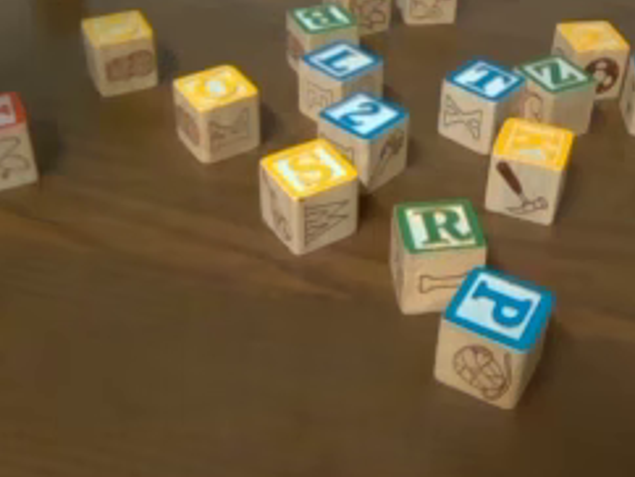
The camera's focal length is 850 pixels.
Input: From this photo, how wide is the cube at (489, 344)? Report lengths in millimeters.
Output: Just about 32 mm.
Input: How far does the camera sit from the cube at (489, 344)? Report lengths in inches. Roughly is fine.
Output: 11 in, roughly.
